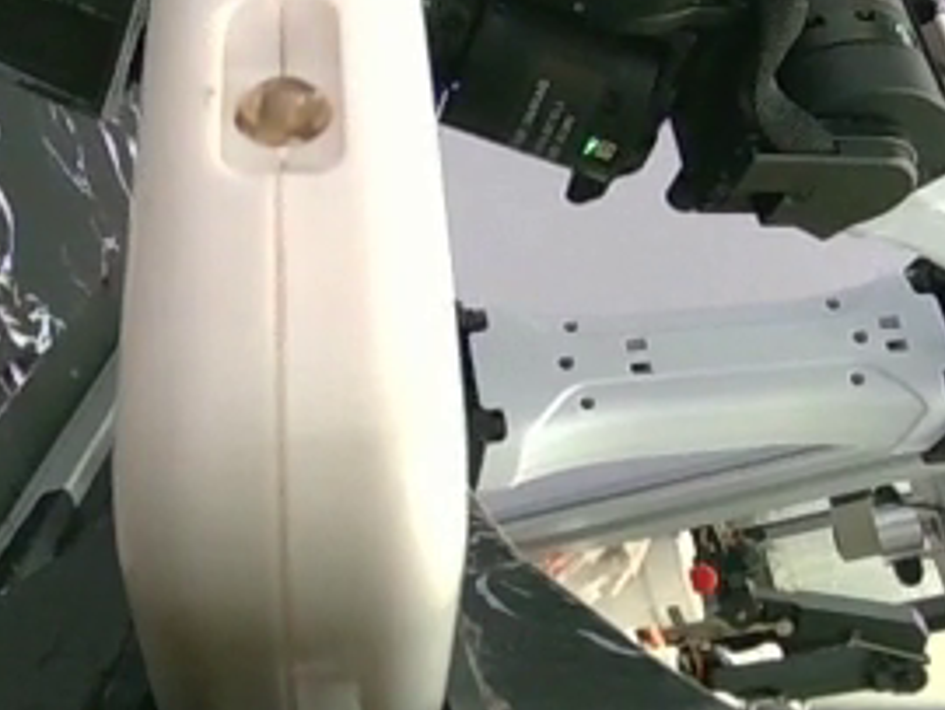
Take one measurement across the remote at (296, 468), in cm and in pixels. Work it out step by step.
Actual span ≈ 1.7 cm
Edge pixels: (113, 468), (467, 468)
Span in the image = 467 − 113 = 354 px
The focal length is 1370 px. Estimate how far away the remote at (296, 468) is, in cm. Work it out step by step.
Distance = focal length × actual span / span in the image = 1370 × 1.7 / 354 = 6.6 cm
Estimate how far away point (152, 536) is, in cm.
6.4
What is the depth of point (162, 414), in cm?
6.5
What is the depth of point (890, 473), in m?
0.857
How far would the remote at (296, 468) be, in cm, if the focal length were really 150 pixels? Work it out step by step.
Distance = focal length × actual span / span in the image = 150 × 1.7 / 354 = 0.7 cm
